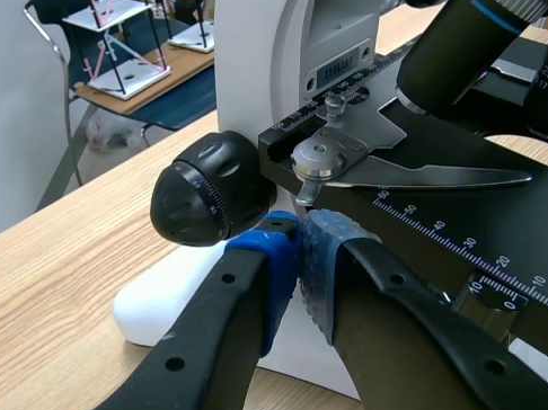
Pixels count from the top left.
The camera is separated from the spot at (426, 329) by 74 mm.
Measured from the camera, the silver stage clip at (412, 171) is 148 mm away.
The offset in depth of the spot at (144, 300) relative to the spot at (239, 186) is 64 mm.
The spot at (426, 244) and the spot at (271, 51) differ in depth, and the closer of them is the spot at (426, 244).
